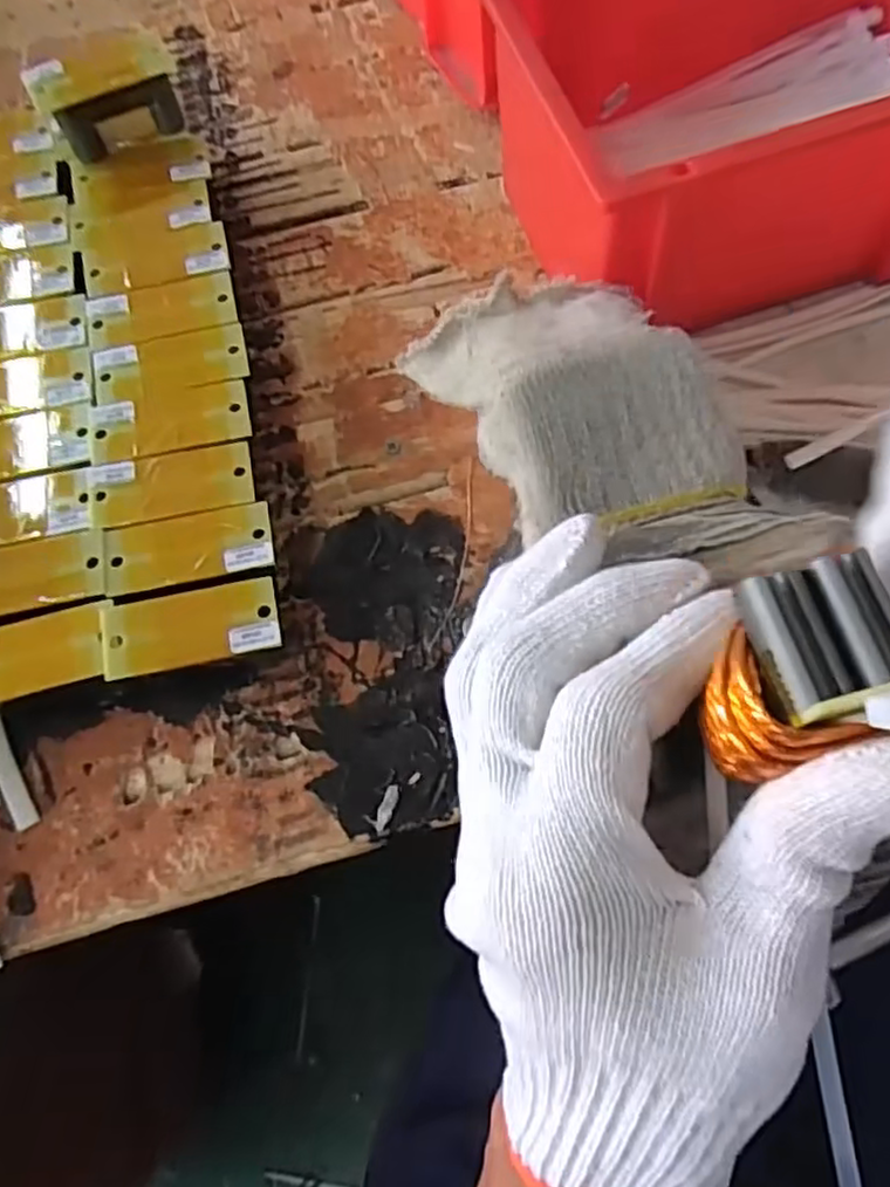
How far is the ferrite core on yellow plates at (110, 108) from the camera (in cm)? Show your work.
Edge pixels: (67, 140), (178, 98)
Actual span ≈ 6.2 cm
Span in the image = sqrt((178 - 67)^2 + (140 - 98)^2) = 119 px
Focal length ≈ 780 px
Distance from the camera = focal length * actual span / span in the image = 780 * 6.2 / 119 = 40.6 cm
